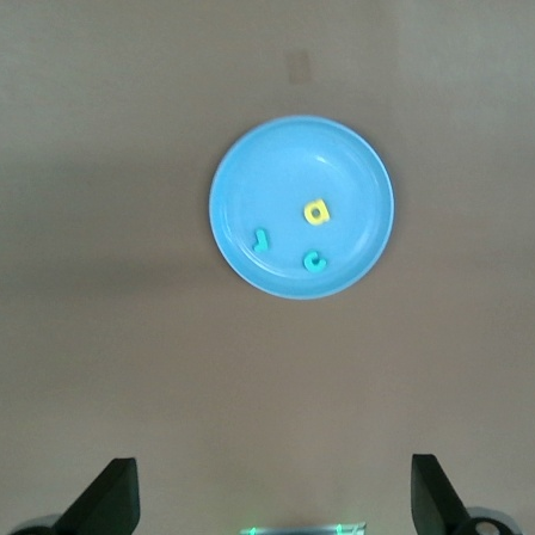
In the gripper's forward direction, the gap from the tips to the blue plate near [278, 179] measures 0.353 metres.
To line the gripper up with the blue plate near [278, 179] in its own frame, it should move 0.021 metres left and 0.153 metres up.
